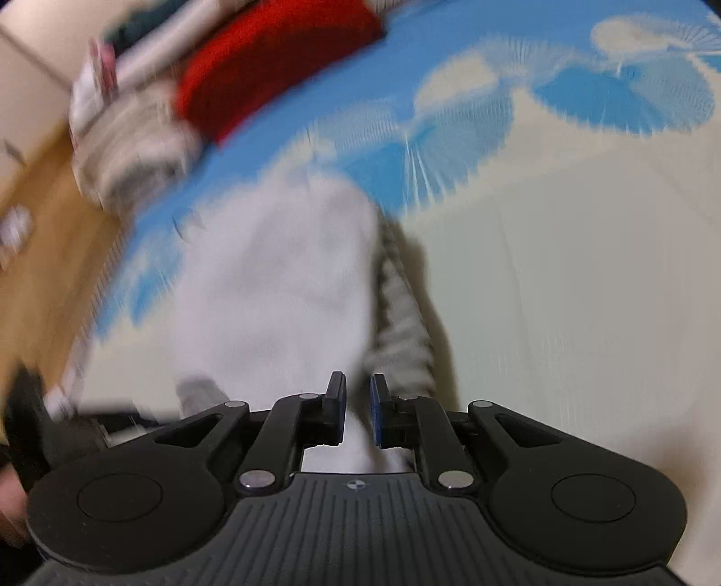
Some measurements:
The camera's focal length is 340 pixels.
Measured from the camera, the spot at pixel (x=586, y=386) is 16.9 centimeters away.
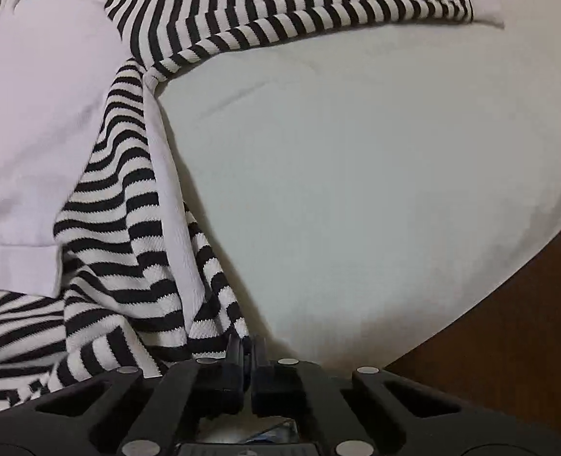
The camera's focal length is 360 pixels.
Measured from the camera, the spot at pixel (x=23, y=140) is 23.8 centimeters away.
